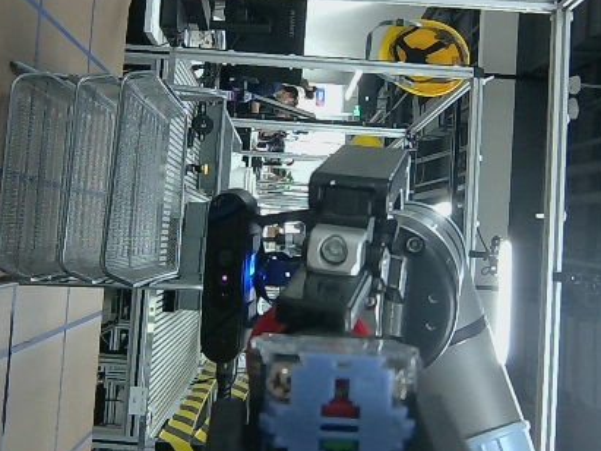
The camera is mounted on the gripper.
greater camera distance (point column 247, row 432, point column 323, row 331) ... Point column 323, row 331
point column 170, row 59 z-depth ... 194.8 cm
farther from viewpoint point column 228, row 434 vs point column 56, row 337 ... Point column 56, row 337
point column 347, row 322 distance from lens ... 26.9 cm
point column 116, row 215 camera depth ... 89.9 cm
